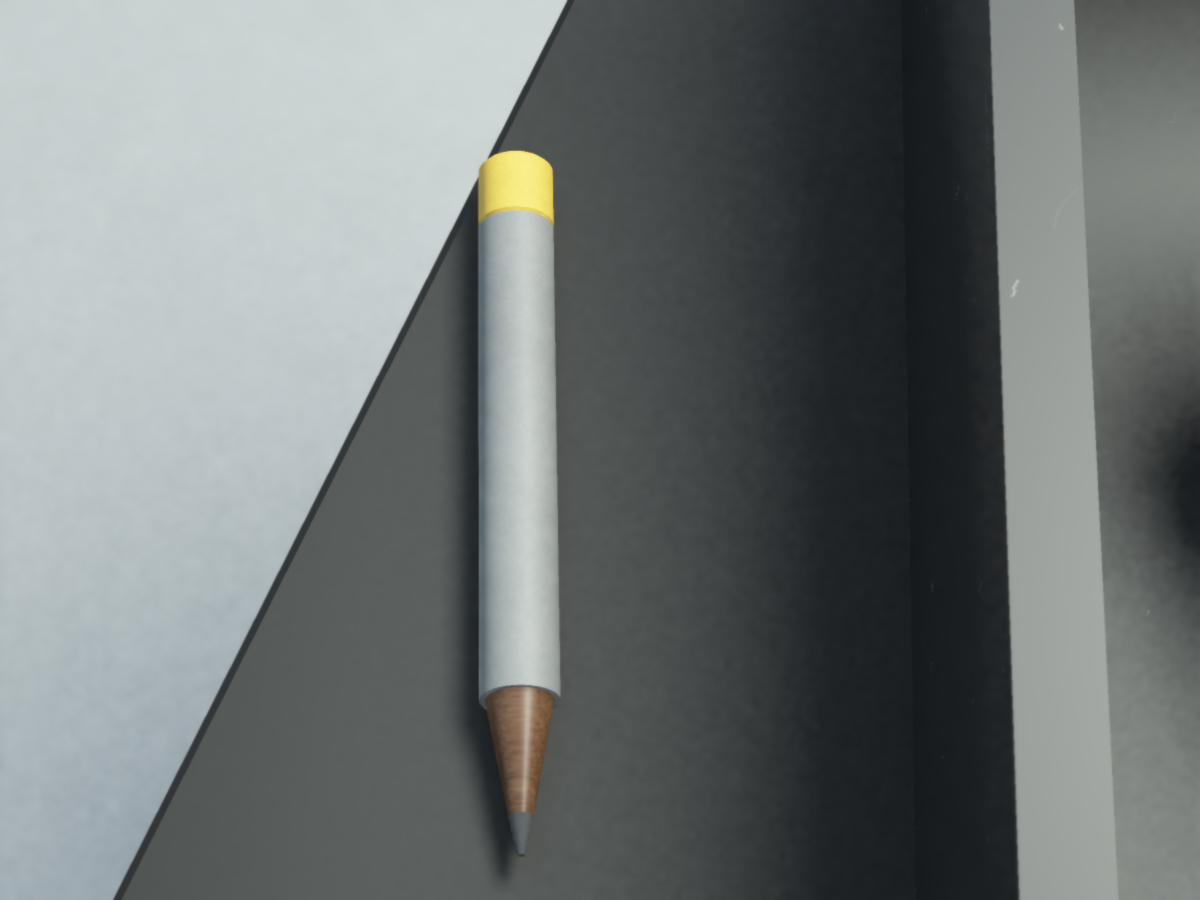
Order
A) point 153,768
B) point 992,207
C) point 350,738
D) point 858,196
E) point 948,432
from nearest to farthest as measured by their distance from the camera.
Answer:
point 992,207 < point 948,432 < point 350,738 < point 858,196 < point 153,768

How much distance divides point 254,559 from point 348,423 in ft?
0.268

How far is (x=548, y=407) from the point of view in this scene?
0.575 m

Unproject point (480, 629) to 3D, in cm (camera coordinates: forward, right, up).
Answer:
(55.6, -2.2, -3.3)

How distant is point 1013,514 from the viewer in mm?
446

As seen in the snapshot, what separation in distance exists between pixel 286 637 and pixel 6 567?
828 millimetres

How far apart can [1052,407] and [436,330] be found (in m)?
0.175

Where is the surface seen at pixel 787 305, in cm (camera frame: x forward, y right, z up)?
(60.1, 3.8, 2.9)

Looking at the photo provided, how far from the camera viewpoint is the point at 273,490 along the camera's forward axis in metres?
1.386

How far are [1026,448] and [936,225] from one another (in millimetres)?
110

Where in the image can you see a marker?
(518, 474)

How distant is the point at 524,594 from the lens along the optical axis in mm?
554

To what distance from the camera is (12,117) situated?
4.848 ft

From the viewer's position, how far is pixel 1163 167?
0.614 metres

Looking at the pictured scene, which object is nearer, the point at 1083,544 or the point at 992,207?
the point at 1083,544

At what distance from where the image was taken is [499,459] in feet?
1.862

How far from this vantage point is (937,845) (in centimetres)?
51.5

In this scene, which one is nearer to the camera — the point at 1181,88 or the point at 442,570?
the point at 442,570
